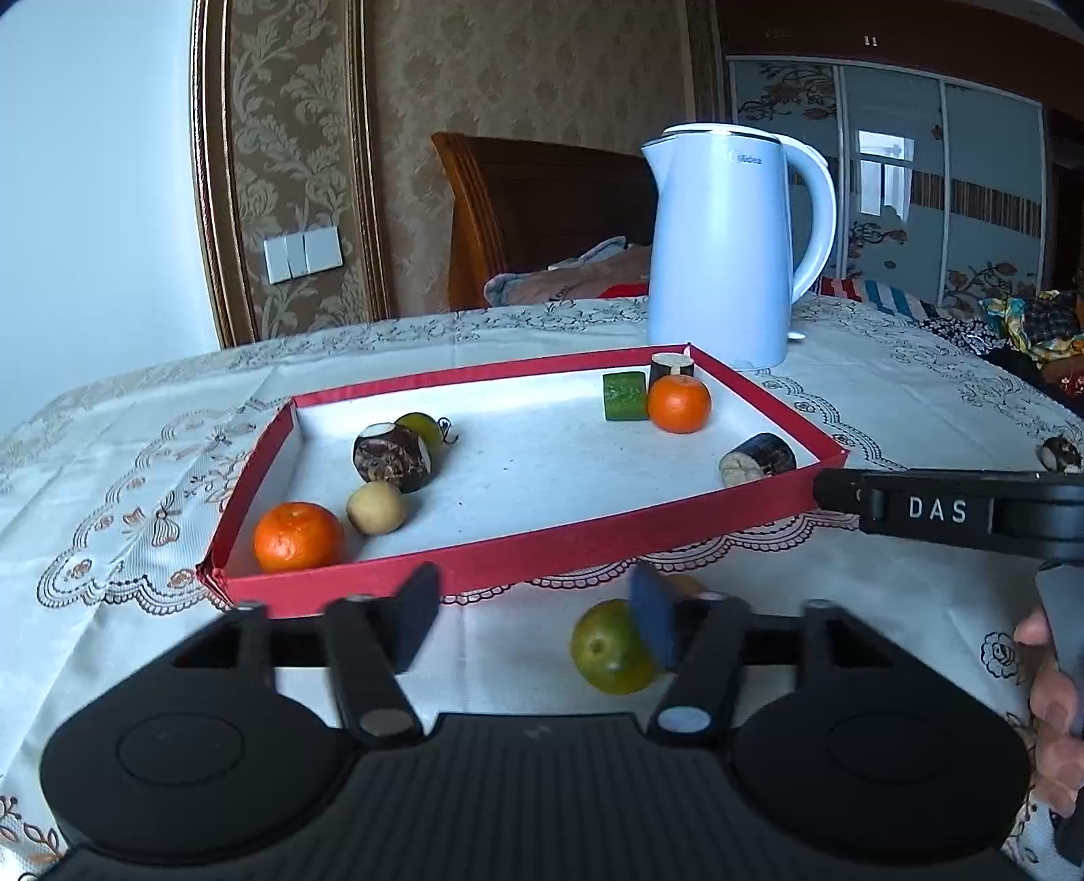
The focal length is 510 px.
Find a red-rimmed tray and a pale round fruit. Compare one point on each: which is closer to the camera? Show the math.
Red-rimmed tray: at (515, 563), depth ≈ 21.5 cm
Pale round fruit: at (377, 508), depth ≈ 24.7 cm
Depths: 21.5 < 24.7
Answer: red-rimmed tray
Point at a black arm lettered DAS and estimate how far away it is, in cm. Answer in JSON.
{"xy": [949, 508], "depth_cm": 11.1}
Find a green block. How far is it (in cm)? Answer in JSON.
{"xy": [625, 396], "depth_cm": 33.8}
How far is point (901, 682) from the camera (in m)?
0.057
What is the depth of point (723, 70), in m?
2.669
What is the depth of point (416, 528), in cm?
26.3
